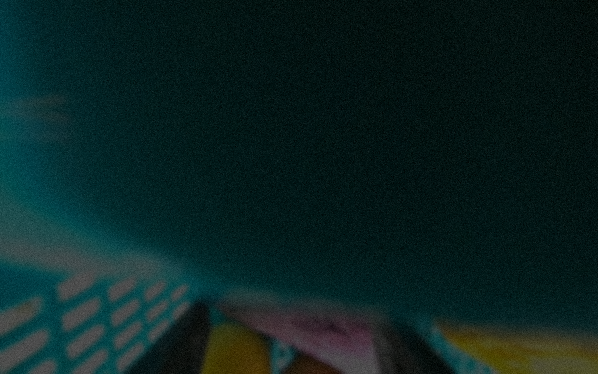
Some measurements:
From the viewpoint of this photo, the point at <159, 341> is 6.4 cm away.
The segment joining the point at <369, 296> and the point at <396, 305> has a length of 1.7 cm.
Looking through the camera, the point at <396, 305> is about 14.0 cm away.
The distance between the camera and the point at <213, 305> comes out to 13.6 cm.
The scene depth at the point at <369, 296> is 14.2 cm.
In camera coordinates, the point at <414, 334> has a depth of 7.2 cm.
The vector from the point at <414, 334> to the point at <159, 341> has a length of 7.9 cm.
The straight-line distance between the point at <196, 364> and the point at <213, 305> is 6.7 cm.
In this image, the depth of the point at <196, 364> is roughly 7.3 cm.
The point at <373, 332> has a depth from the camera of 9.2 cm.
